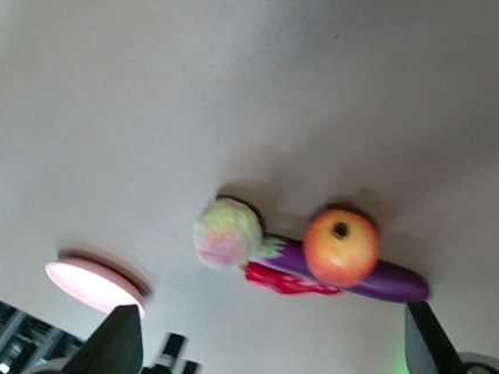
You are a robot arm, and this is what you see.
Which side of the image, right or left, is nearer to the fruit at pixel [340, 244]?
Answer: right
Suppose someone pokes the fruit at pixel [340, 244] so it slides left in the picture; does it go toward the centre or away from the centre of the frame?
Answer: toward the centre
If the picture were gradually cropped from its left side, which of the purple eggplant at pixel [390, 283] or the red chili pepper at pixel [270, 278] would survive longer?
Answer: the purple eggplant
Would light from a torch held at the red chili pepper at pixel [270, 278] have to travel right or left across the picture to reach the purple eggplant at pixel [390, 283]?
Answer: right
